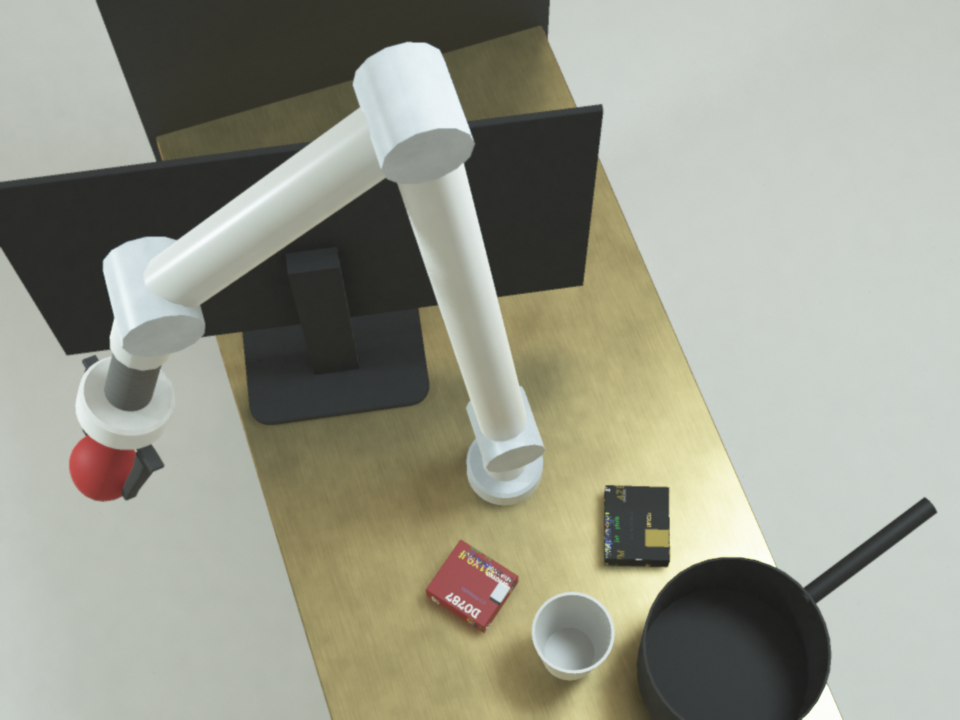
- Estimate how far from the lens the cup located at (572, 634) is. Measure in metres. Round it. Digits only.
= 1.8
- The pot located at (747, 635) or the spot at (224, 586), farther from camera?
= spot at (224, 586)
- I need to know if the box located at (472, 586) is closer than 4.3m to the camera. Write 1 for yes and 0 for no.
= 1
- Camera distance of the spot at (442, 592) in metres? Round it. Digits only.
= 1.8
